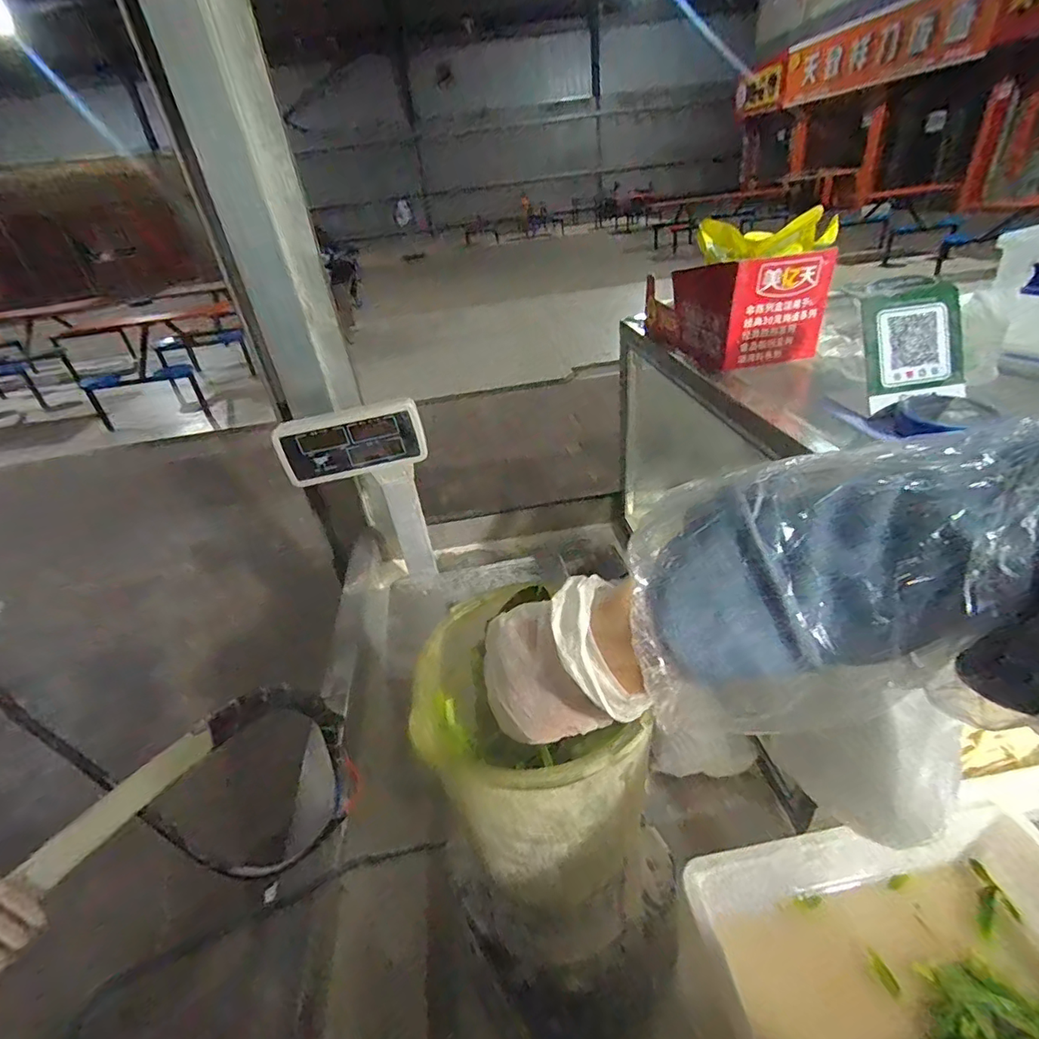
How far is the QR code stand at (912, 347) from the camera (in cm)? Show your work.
Edge pixels: (885, 281), (885, 407)
True size ~ 12.6 cm
Apparent size = 407 - 281 = 126 px
Focal length ~ 520 px
Depth = focal length * true size / apparent size = 520 * 12.6 / 126 = 52.0 cm
